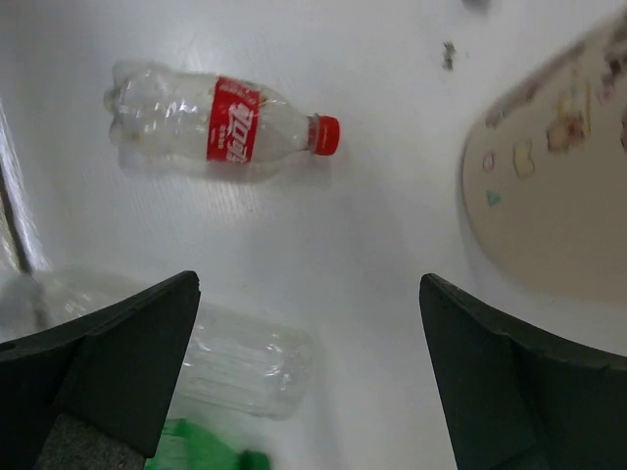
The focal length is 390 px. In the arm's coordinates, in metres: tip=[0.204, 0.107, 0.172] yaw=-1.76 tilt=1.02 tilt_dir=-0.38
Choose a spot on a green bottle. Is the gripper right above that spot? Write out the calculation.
Green bottle: pixel (191, 452)
Going straight down, the gripper lands at: (258, 279)
Offset right in the image ≈ -0.046 m
Offset up in the image ≈ -0.111 m
Image right, in the arm's axes = (cos(yaw), sin(yaw)) = (cos(-1.76), sin(-1.76)) = (-0.188, -0.982)
Image up, in the arm's axes = (-sin(yaw), cos(yaw)) = (0.982, -0.188)
Move = offset right × image right + offset up × image up = -0.046 × (-0.188, -0.982) + (-0.111) × (0.982, -0.188) = (-0.100, 0.066) m
Target = tip + move = (0.204, 0.107) + (-0.100, 0.066) = (0.104, 0.173) m
Length of the move = √((-0.100)² + 0.066²) = 0.120 m
Lined up (within 0.02 m)? 0.120 ≥ 0.02, so no
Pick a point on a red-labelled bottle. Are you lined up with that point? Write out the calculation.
Red-labelled bottle: pixel (220, 122)
Going straight down, the gripper lands at: (258, 279)
Offset right in the image ≈ -0.034 m
Offset up in the image ≈ 0.102 m
Image right, in the arm's axes = (cos(yaw), sin(yaw)) = (cos(-1.76), sin(-1.76)) = (-0.188, -0.982)
Image up, in the arm's axes = (-sin(yaw), cos(yaw)) = (0.982, -0.188)
Move = offset right × image right + offset up × image up = -0.034 × (-0.188, -0.982) + 0.102 × (0.982, -0.188) = (0.107, 0.014) m
Target = tip + move = (0.204, 0.107) + (0.107, 0.014) = (0.311, 0.121) m
Length of the move = √(0.107² + 0.014²) = 0.108 m
Lined up (within 0.02 m)? 0.108 ≥ 0.02, so no
